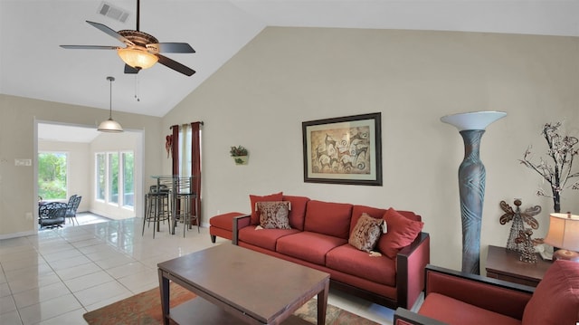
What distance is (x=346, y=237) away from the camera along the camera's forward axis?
320cm

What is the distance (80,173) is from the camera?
9.45 m

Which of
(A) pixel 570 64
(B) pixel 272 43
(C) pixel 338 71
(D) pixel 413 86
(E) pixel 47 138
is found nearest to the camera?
(A) pixel 570 64

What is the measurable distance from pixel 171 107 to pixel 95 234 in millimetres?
3204

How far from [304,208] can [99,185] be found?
29.1 feet

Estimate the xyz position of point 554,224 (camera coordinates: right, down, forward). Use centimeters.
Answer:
(191, 45, 192)

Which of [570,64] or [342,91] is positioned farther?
[342,91]

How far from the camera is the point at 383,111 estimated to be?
11.0 ft

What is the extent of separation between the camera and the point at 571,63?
7.77 ft

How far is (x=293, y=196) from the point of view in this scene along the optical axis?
12.8 ft

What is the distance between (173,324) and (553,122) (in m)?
3.75

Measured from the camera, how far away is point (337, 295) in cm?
279

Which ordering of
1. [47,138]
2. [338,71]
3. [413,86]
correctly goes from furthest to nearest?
[47,138] → [338,71] → [413,86]

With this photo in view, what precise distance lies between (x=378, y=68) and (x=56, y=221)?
815 cm

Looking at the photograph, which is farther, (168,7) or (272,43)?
(272,43)

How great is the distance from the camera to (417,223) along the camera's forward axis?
2539 mm

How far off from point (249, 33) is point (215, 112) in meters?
1.73

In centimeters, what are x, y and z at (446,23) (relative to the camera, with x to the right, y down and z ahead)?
(164, -145, 278)

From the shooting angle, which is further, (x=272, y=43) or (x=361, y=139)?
(x=272, y=43)

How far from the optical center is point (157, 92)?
574 cm

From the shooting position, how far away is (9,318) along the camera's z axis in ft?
7.73

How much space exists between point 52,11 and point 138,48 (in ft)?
7.58

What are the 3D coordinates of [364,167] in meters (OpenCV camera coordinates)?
(0.98, 0.07, 3.50)
